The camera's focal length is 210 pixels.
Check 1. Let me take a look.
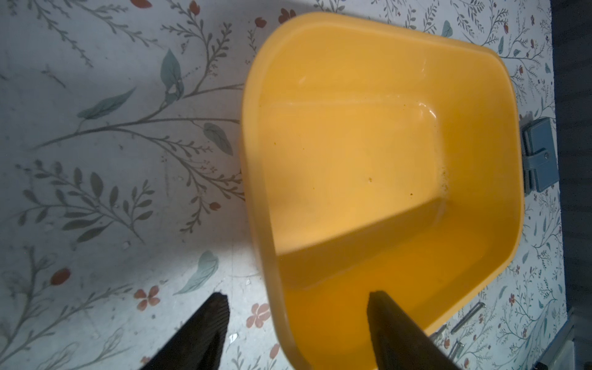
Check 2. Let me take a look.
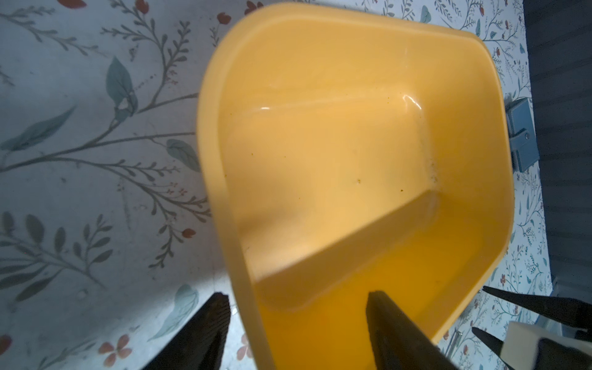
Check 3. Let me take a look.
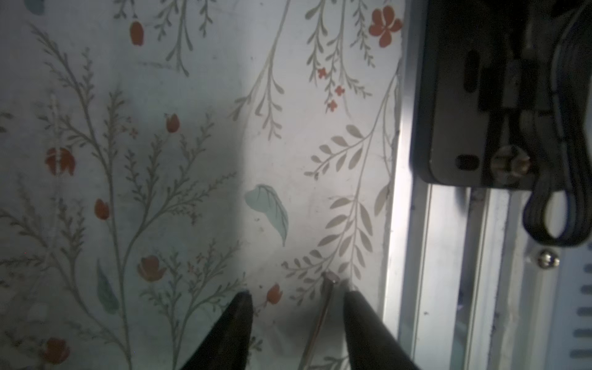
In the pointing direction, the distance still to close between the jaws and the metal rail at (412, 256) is 1.2 cm.
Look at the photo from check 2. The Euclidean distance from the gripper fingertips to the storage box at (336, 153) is 10.4 cm.
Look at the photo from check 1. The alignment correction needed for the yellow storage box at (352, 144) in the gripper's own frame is 4.8 cm right and 3.8 cm up.
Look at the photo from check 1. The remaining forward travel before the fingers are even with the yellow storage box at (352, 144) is 10.7 cm.
